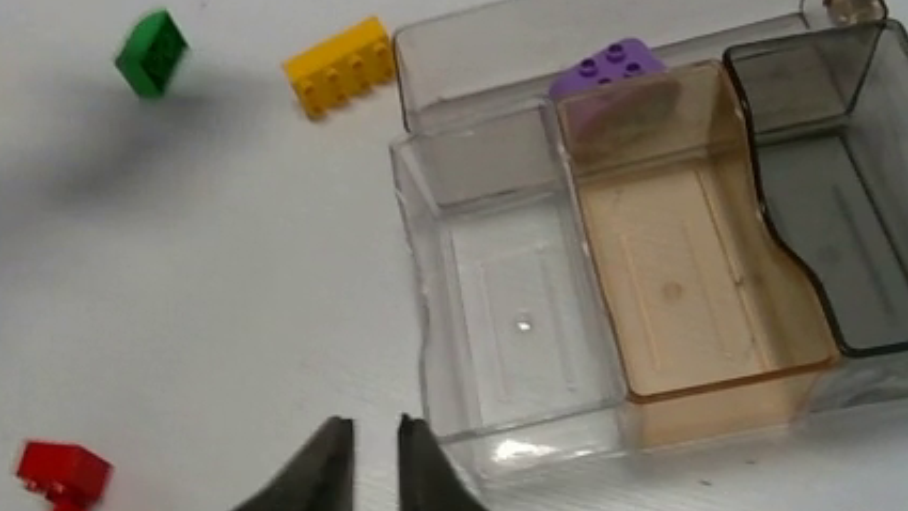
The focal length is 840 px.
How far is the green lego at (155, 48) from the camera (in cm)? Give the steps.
Physical span ≈ 5.4 cm
Edge pixels: (132, 89), (172, 20)
Span in pixels = √((172 - 132)² + (89 - 20)²) = 80 px
Depth = focal length · physical span / span in pixels = 840 · 5.4 / 80 = 56.7 cm
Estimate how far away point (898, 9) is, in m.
0.452
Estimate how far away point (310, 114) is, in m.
0.508
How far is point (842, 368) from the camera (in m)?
0.312
